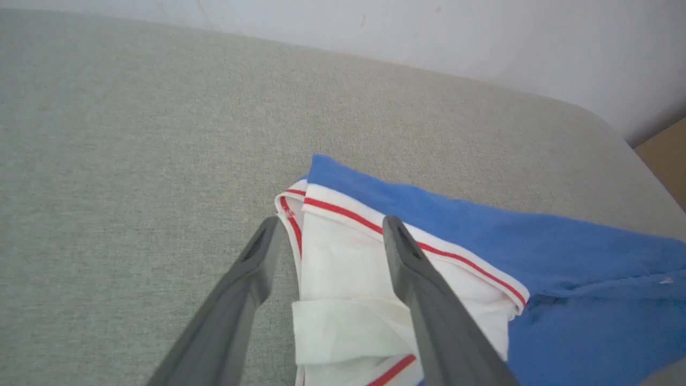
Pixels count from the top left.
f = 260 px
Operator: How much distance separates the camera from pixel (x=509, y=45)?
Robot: 54.1 cm from the camera.
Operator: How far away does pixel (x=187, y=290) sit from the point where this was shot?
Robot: 15.4 cm from the camera.
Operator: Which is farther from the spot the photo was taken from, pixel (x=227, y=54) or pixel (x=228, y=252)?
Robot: Pixel (x=227, y=54) is further.
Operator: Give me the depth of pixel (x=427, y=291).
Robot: I'd estimate 6.9 cm.
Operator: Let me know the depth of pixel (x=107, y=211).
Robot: 16.5 cm, roughly.
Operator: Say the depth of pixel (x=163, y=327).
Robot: 14.3 cm from the camera.
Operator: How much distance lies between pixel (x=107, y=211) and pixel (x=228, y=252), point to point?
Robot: Best guess: 8.1 cm.
